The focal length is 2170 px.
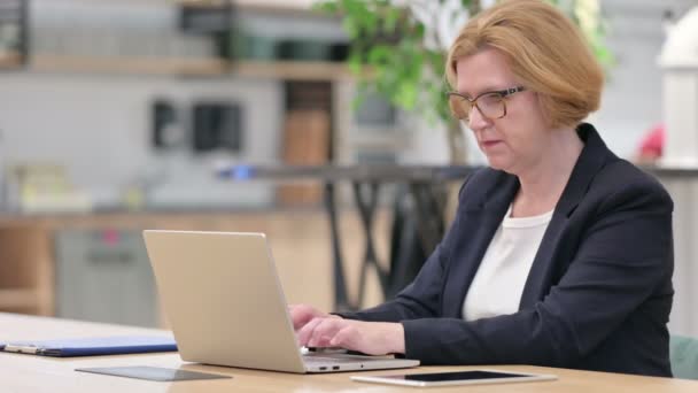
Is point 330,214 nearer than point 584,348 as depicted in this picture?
No

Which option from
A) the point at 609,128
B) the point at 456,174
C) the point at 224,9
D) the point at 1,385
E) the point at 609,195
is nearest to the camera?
the point at 1,385

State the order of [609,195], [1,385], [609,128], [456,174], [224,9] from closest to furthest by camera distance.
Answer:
1. [1,385]
2. [609,195]
3. [456,174]
4. [224,9]
5. [609,128]

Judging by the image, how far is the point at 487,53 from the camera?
3.39 meters

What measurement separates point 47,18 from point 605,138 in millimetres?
5136

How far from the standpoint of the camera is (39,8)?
12020 mm

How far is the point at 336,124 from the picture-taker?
1316 cm

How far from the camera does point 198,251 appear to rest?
2973 mm

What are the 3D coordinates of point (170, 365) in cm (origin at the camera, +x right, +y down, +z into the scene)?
(-25, 24, 307)

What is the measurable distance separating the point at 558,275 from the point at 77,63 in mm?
8695

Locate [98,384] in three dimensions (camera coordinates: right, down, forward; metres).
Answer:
(-0.31, 0.23, 2.71)

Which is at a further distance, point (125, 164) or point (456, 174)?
point (125, 164)

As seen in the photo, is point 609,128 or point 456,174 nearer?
point 456,174

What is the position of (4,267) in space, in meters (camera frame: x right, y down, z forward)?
(-1.75, 0.36, 10.98)

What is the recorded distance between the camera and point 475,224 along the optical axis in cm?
367

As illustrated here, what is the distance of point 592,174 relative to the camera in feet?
11.0

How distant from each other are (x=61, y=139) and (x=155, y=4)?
0.97 meters

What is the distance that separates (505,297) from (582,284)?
0.34 metres

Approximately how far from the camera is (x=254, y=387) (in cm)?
263

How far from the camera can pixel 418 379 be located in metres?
2.65

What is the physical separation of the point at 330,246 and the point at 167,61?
4.74ft

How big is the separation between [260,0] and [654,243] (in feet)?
31.2

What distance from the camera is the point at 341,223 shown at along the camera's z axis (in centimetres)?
1183
